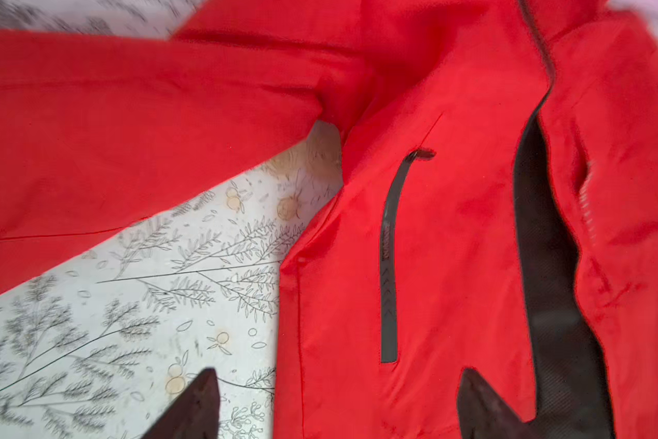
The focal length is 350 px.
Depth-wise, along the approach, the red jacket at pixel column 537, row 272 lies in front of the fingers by 0.214 m.
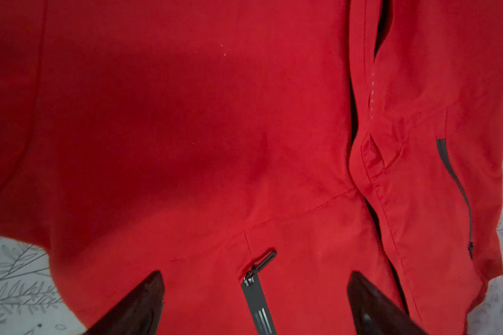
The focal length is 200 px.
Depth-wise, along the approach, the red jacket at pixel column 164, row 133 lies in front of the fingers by 0.068 m.
